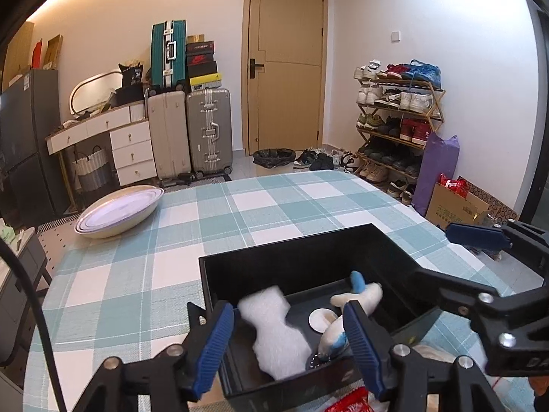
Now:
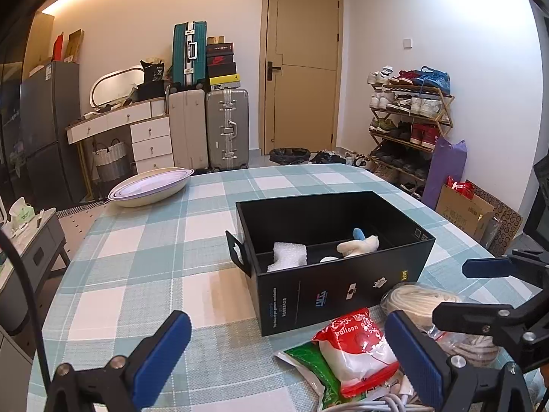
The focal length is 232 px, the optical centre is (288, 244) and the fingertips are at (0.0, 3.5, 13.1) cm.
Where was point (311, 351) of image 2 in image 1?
out of view
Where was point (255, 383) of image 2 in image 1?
out of view
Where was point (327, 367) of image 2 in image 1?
out of view
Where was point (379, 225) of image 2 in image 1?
[382, 268]
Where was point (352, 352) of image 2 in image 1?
out of view
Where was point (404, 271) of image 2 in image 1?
[412, 337]
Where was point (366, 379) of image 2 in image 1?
out of view
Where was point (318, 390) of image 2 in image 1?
out of view
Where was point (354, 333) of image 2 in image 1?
out of view
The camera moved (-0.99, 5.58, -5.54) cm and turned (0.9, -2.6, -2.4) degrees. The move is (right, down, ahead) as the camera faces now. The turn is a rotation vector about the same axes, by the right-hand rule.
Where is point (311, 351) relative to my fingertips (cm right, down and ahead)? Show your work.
Match in image 1: out of view, so can't triangulate
Depth by eye ≈ 16.5 cm
Right of the camera ≈ 1.8 cm
Down from the camera ≈ 8.3 cm
From the fingertips = (right, down, depth) - fingertips = (1.8, 8.3, 16.5) - (0.0, 3.5, 13.1) = (1.8, 4.8, 3.4) cm
Would closing now pinch that exact spot? no
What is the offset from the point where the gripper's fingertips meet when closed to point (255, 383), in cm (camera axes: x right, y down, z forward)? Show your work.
Match in image 1: out of view, so can't triangulate
Depth by eye ≈ 15.5 cm
Right of the camera ≈ -2.6 cm
Down from the camera ≈ 10.7 cm
From the fingertips = (right, down, depth) - fingertips = (-2.6, 10.7, 15.5) - (0.0, 3.5, 13.1) = (-2.6, 7.2, 2.4) cm
Would closing now pinch that exact spot? no
